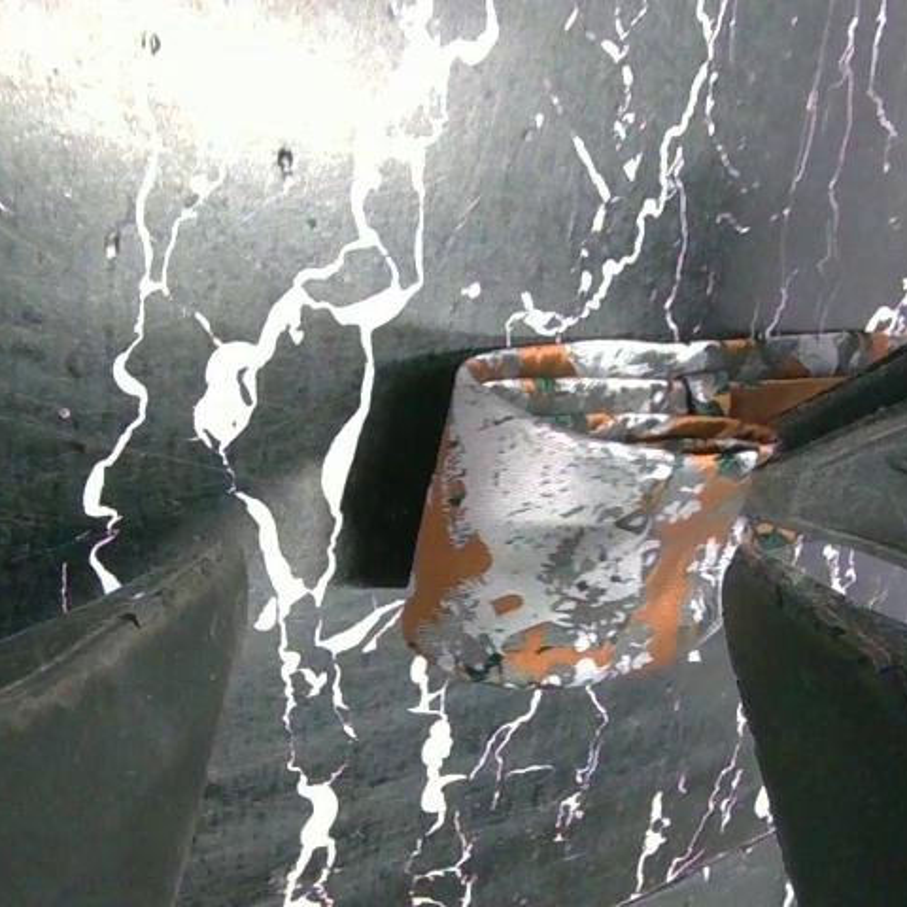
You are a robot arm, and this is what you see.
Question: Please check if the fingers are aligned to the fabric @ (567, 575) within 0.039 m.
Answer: Yes.

